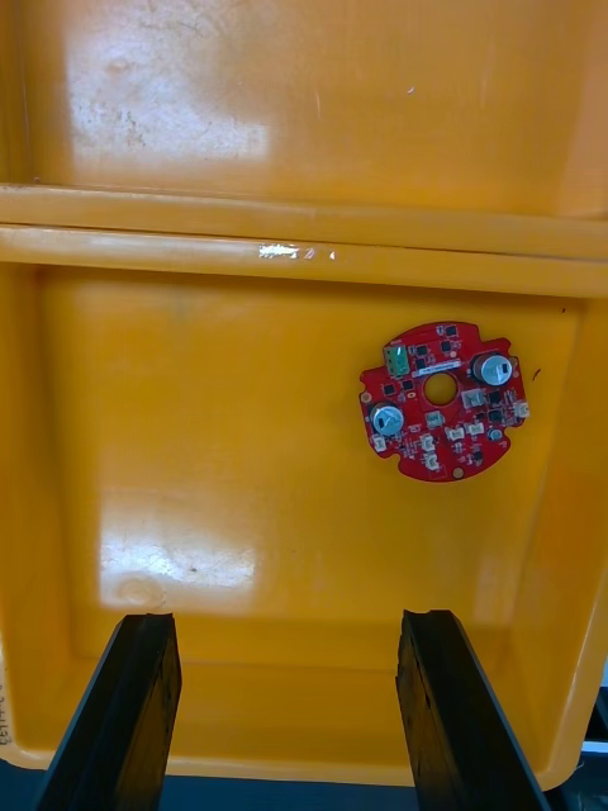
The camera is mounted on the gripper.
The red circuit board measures 91 millimetres across.
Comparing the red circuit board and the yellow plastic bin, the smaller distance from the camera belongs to the yellow plastic bin.
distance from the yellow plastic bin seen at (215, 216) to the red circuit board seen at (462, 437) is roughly 180 millimetres
